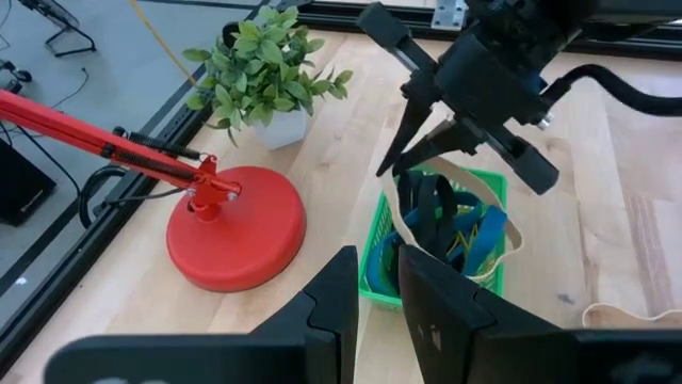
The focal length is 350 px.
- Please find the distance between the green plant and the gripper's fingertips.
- Roughly 30.3 centimeters
